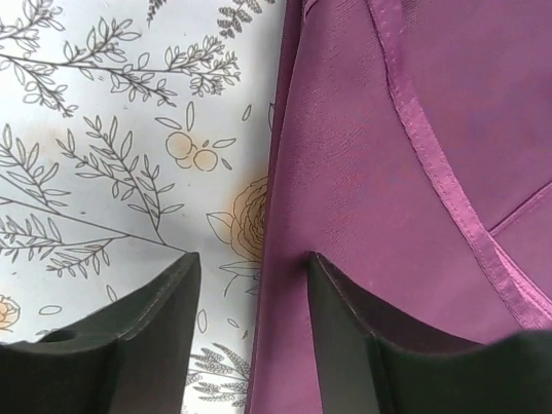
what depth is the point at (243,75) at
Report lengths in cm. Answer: 13.0 cm.
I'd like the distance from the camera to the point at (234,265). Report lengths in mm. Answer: 163 mm.
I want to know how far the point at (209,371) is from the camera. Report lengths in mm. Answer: 186 mm.
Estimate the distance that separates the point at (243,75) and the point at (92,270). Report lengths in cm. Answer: 9.1 cm.
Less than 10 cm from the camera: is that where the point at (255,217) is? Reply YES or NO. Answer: NO.
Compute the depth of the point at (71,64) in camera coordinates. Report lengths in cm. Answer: 11.7 cm.
